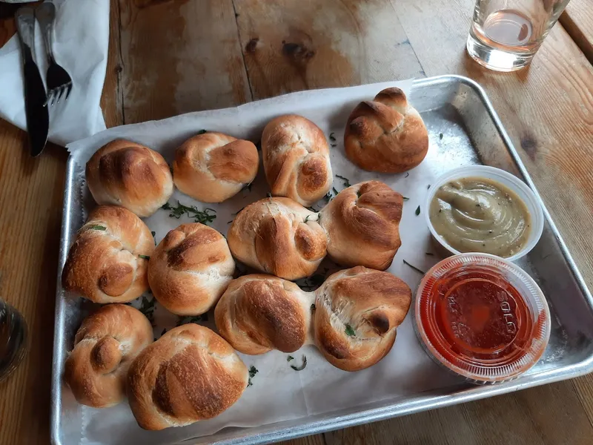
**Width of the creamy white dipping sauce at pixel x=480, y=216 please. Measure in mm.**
63 mm

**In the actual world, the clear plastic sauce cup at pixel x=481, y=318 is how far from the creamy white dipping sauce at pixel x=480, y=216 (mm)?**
69 mm

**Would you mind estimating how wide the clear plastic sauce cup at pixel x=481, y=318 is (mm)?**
80 mm

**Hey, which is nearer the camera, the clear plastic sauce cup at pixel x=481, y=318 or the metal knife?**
the clear plastic sauce cup

